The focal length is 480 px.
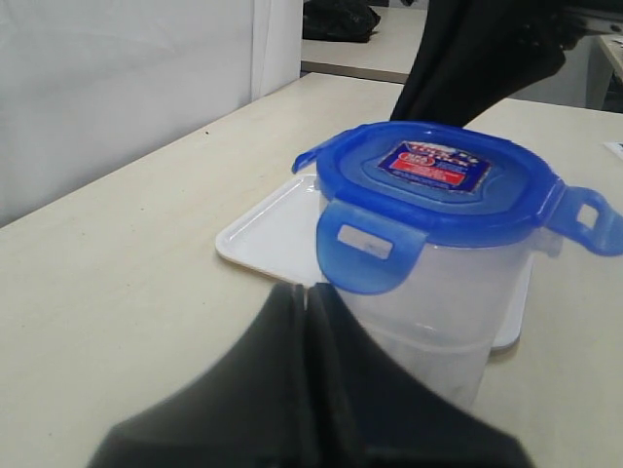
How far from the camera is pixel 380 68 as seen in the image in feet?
3.609

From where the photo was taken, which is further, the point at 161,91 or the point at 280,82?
the point at 280,82

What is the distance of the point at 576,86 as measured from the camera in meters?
2.047

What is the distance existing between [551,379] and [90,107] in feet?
1.694

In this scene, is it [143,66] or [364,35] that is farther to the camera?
[364,35]

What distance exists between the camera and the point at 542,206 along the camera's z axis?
0.153 meters

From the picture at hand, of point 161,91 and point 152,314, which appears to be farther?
point 161,91

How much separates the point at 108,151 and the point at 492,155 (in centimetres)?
50.7

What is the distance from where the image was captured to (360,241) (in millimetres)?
147

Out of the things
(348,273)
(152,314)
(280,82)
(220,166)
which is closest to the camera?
(348,273)

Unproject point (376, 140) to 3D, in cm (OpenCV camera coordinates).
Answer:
(2.7, -2.9, 19.5)

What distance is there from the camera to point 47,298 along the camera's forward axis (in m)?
0.374

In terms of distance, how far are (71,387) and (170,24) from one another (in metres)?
0.486

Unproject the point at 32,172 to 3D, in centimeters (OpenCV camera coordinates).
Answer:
(-28.3, -4.1, 49.4)

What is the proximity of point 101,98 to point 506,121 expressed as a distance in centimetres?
60.0

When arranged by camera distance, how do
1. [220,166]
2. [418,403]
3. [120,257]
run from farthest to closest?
[220,166] → [120,257] → [418,403]

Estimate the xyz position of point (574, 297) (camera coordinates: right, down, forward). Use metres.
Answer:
(0.214, 0.069, 0.391)

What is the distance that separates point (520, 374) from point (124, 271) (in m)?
0.313

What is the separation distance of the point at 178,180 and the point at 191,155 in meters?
0.074

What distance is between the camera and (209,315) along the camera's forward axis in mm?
362

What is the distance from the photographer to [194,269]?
1.351 feet

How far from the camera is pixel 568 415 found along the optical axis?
292 mm

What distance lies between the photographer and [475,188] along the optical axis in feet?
0.541
